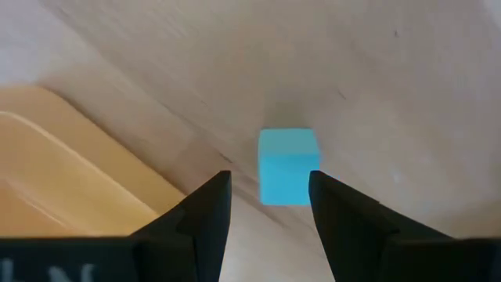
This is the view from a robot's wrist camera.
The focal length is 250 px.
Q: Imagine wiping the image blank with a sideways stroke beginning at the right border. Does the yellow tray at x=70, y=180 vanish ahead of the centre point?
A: No.
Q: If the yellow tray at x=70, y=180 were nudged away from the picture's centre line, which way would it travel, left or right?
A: Left.
